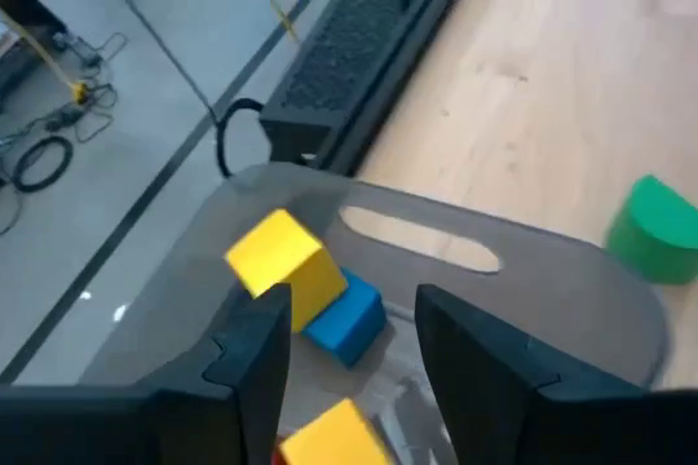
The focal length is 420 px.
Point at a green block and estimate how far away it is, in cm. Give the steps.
Pixel: (670, 231)
Edges: (640, 272), (690, 203)
Apparent size = √((690 − 640)² + (272 − 203)²) = 85 px
Real size ≈ 3.2 cm
Distance from the camera = focal length × real size / apparent size = 420 × 3.2 / 85 = 15.8 cm
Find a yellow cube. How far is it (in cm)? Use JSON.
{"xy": [283, 262], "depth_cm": 14.8}
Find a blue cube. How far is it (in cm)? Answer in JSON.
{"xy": [349, 324], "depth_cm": 16.4}
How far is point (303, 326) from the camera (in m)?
0.166
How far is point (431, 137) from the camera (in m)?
0.246
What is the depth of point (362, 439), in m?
0.141
